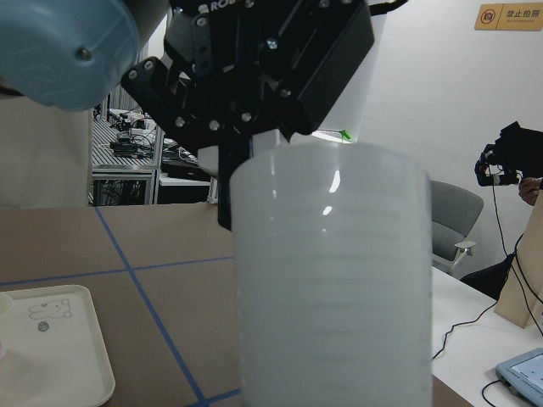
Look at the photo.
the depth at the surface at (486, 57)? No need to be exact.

roughly 245 cm

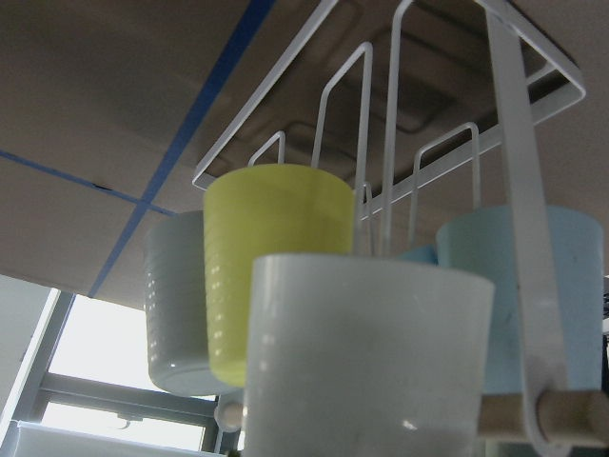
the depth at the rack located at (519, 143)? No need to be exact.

roughly 16 cm

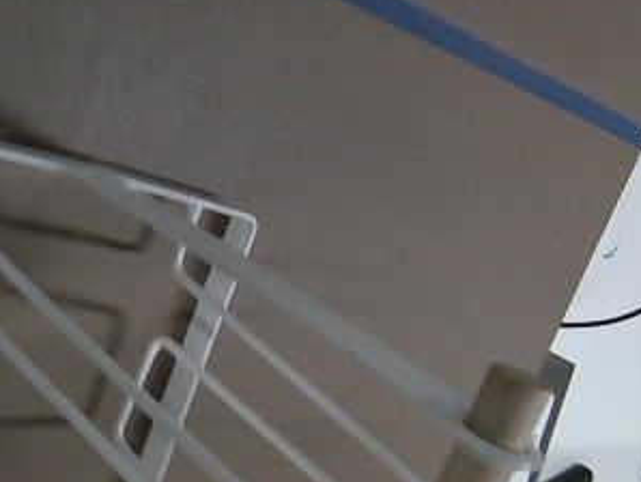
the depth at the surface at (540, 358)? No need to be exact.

roughly 55 cm

